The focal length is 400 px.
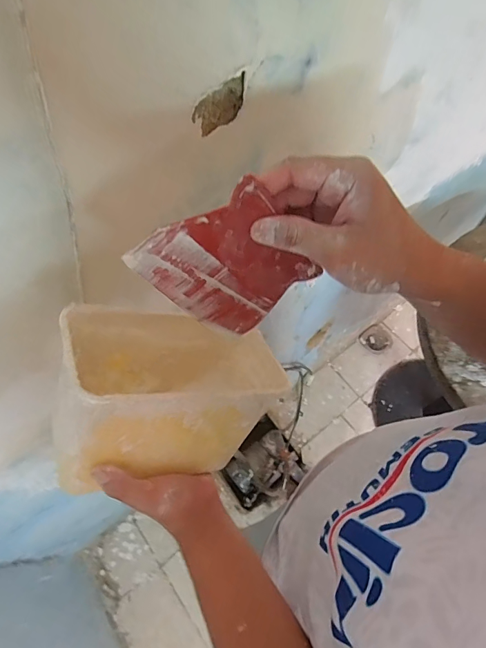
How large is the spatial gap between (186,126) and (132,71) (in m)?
0.078

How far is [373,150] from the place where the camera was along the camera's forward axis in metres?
0.624

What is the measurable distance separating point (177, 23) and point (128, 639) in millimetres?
1516

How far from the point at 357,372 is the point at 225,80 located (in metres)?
1.379

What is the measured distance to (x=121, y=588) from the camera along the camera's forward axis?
1.276m

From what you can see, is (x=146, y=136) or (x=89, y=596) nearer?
(x=146, y=136)

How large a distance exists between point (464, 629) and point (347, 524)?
14.2 centimetres

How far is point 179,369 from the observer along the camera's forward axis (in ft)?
1.414

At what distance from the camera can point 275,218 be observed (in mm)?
270

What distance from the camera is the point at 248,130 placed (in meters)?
0.433

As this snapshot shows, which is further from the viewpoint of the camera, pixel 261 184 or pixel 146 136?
pixel 146 136

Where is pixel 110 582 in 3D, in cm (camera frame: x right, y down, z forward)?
(-42.7, 82.9, 128.2)

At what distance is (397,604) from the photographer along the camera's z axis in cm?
21.0

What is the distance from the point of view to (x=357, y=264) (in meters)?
0.256

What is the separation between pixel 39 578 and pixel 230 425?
978 millimetres

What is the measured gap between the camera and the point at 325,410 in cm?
153.7

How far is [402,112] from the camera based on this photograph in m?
0.620

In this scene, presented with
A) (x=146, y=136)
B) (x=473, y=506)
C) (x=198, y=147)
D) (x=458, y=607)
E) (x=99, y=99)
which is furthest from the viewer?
(x=198, y=147)

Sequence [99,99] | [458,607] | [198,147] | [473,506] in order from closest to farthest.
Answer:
[458,607] → [473,506] → [99,99] → [198,147]

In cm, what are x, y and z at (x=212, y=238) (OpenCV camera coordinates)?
(-2.1, -6.0, 27.9)

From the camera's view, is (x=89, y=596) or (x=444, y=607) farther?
(x=89, y=596)

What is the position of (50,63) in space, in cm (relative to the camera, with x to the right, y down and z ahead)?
(-13.2, -17.7, 27.2)
